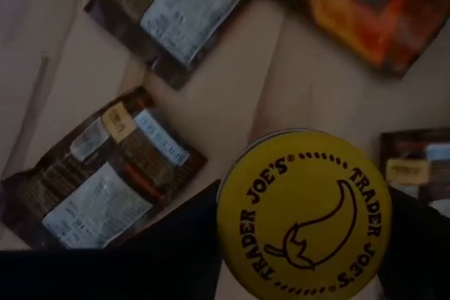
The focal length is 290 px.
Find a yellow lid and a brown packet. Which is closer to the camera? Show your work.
Yellow lid: pixel (303, 214), depth: about 7.8 cm
Brown packet: pixel (78, 203), depth: about 17.5 cm
Comparison: 7.8 < 17.5
Answer: yellow lid
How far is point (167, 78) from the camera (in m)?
0.189
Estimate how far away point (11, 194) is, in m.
0.179
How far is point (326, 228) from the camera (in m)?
0.078
